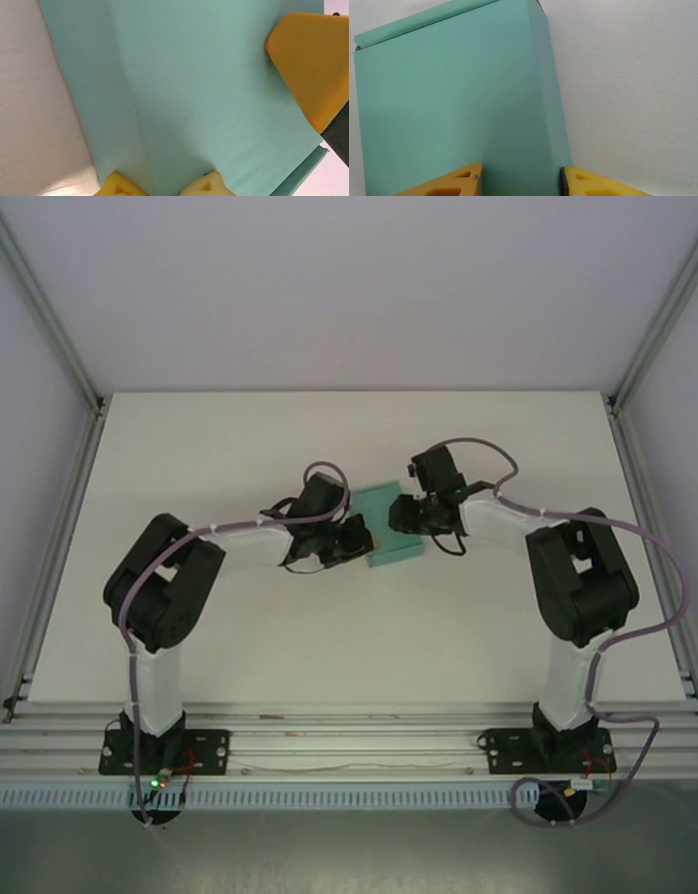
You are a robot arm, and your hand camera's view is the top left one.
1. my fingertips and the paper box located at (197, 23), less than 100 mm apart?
Yep
